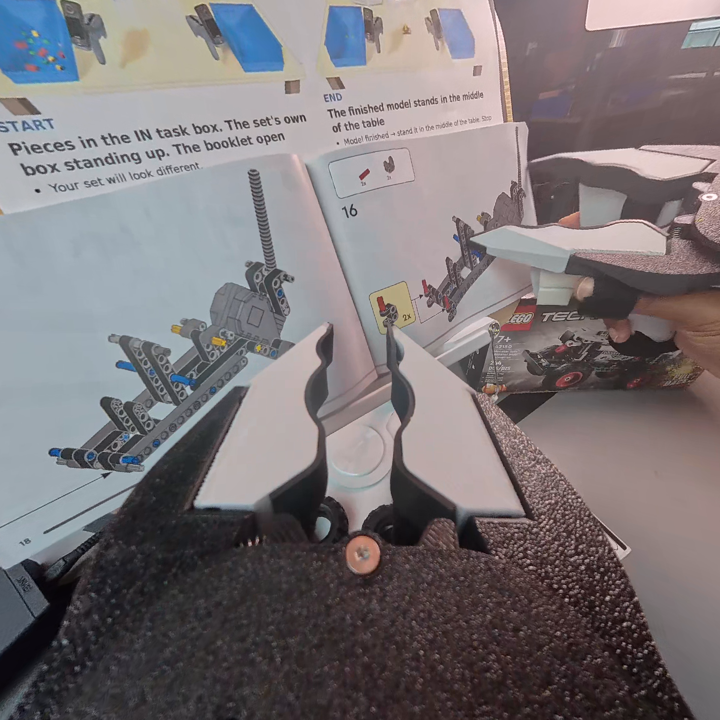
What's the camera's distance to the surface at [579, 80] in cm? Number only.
37.6
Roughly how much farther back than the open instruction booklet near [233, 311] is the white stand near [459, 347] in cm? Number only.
6.0
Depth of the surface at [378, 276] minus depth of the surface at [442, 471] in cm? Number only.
11.8
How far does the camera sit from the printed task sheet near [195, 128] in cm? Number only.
13.3
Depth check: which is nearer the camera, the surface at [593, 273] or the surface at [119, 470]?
surface at [119, 470]
